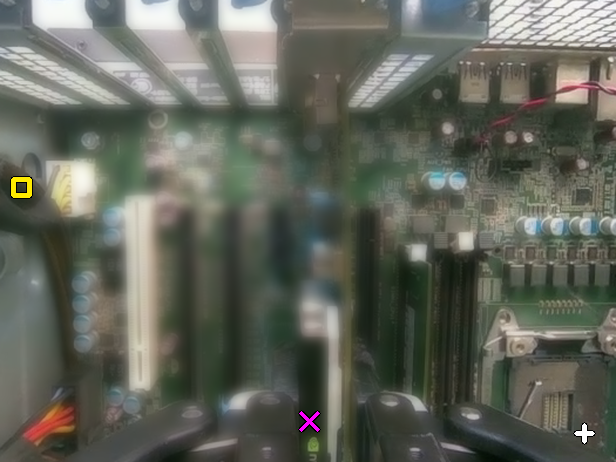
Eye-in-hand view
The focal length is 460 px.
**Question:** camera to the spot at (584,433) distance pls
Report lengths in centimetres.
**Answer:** Roughly 23.0 cm.

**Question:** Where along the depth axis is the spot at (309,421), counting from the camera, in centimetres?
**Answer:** Roughly 12.8 cm.

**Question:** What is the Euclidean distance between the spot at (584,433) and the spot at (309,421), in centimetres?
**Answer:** Roughly 17.7 cm.

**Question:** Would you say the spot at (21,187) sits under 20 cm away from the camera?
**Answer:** Yes.

